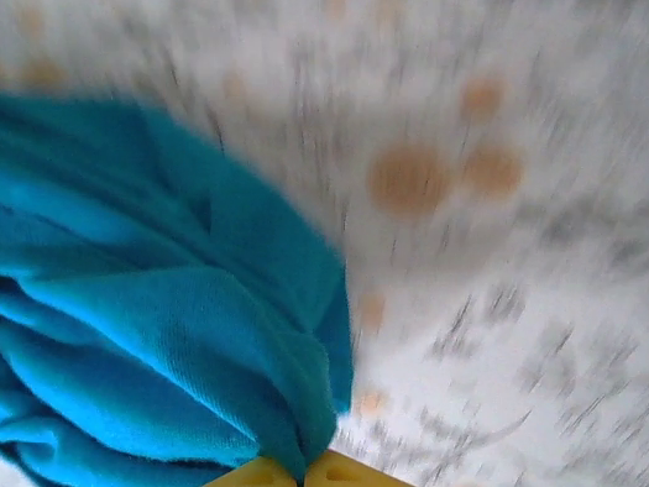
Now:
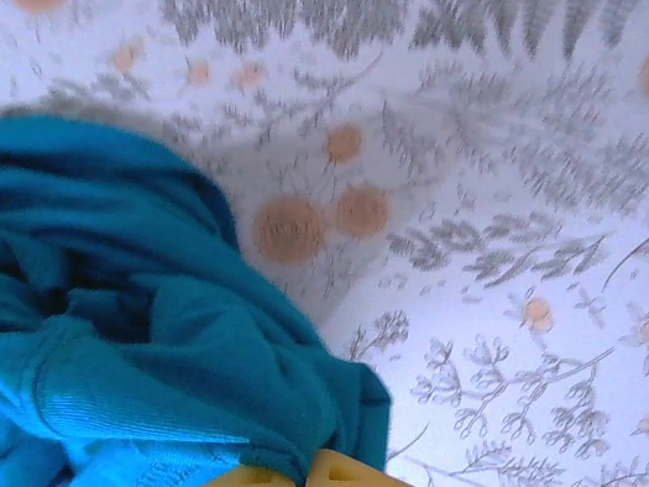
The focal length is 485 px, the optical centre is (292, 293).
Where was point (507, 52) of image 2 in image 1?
out of view
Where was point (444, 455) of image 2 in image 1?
[543, 448]
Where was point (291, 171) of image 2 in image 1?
[420, 115]
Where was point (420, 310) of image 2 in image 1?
[541, 289]
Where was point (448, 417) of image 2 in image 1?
[554, 407]
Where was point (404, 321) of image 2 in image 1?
[522, 296]
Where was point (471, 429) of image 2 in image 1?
[577, 427]
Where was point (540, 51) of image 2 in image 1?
out of view
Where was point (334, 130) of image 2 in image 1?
[475, 77]
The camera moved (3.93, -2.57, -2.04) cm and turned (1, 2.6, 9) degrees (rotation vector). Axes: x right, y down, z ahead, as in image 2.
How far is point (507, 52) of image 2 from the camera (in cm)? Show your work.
Same point in image 1: out of view, so can't triangulate
Estimated depth ≈ 25.4 cm
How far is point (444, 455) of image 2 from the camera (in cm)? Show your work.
Same point in image 1: (543, 448)
Lens distortion: small
With the camera's turn undone = (543, 448) rotated by (-1, -2.6, -9) degrees = (538, 415)
Shift in x = 538 − 444 = 94 px
Pixels from centre = 538 − 292 = 246 px
Depth = (focal length × move right − pixels from centre × move ahead) / shift = (485 × 3.93 − 246 × (-2.04)) / 94 = (1906.05 − (-501.84)) / 94 = 2407.89 / 94 = 25.6 cm
